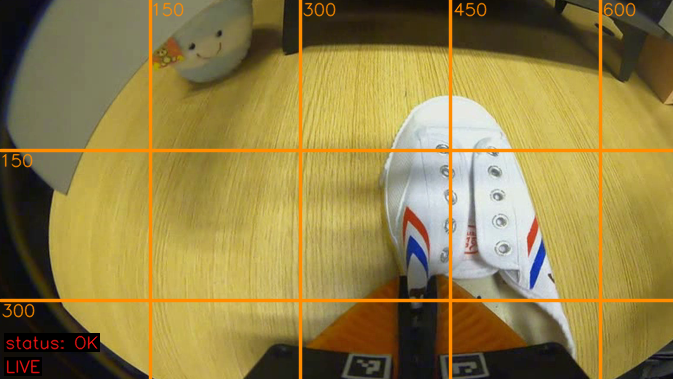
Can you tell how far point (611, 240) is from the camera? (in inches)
roughly 5.7 inches

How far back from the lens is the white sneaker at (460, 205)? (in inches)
roughly 5.4 inches

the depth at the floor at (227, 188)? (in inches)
roughly 8.7 inches

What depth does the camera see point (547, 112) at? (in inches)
roughly 8.1 inches

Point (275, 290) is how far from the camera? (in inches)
roughly 7.1 inches

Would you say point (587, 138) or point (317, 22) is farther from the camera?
point (317, 22)

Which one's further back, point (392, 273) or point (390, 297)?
point (392, 273)

